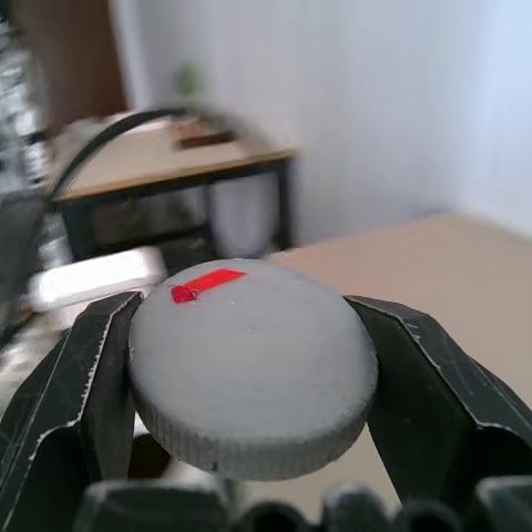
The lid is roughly 0.046 m across.
